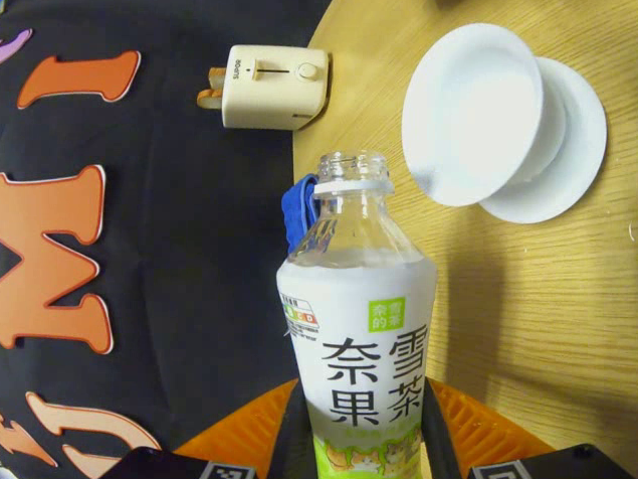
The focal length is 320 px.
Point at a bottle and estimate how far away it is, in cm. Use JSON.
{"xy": [356, 276], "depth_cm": 9.8}
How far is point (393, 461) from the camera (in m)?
0.11
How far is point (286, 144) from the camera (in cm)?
59.7
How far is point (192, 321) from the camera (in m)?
0.48
